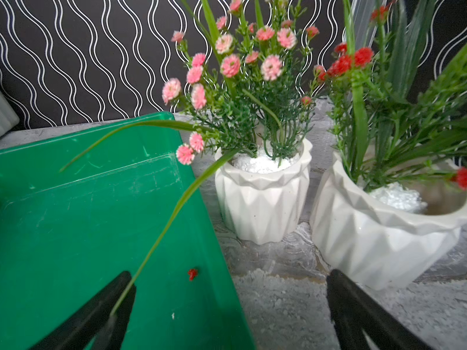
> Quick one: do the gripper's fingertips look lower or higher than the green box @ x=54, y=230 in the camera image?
lower
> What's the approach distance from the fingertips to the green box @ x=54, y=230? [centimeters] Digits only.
10.5
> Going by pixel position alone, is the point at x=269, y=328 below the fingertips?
yes
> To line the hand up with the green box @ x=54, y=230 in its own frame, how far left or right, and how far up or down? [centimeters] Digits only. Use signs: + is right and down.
-20.1, 6.4
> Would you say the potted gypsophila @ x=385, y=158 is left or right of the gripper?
right
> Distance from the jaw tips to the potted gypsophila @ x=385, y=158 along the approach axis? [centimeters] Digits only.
7.1
